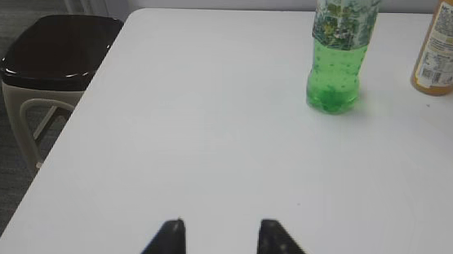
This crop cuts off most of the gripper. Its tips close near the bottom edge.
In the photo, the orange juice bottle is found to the right of the gripper.
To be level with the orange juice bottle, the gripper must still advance 0.36 metres.
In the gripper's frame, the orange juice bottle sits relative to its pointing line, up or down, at 0.01 metres up.
